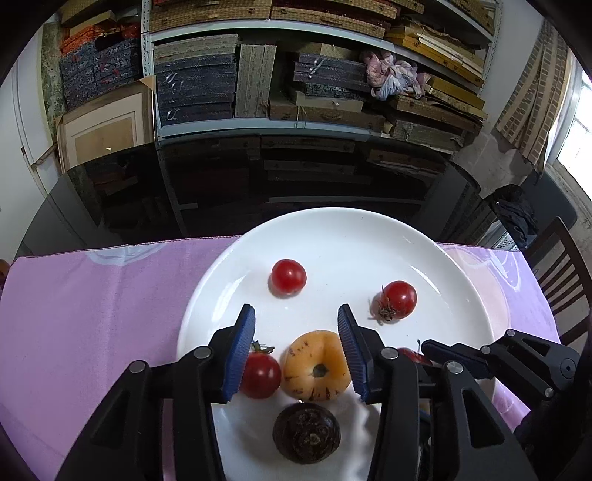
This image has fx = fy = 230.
Operator: Estimate depth: point (x=321, y=282). Roughly is fine.
Robot: 192 millimetres
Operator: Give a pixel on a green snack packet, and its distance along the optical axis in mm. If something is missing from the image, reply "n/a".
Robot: n/a
Operator: Is the separation between the dark round fruit at (x=306, y=433) and the camera under 200 millimetres? If something is missing from the image, reply "n/a".
Robot: yes
